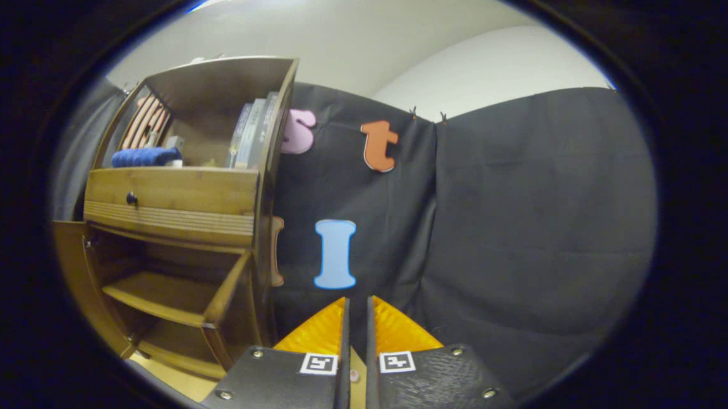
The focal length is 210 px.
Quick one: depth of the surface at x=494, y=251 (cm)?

68.1 cm, roughly.

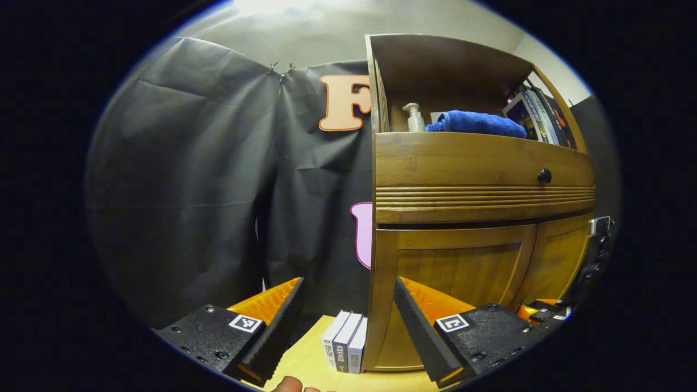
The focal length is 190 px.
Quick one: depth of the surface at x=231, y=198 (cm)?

42.5 cm, roughly.

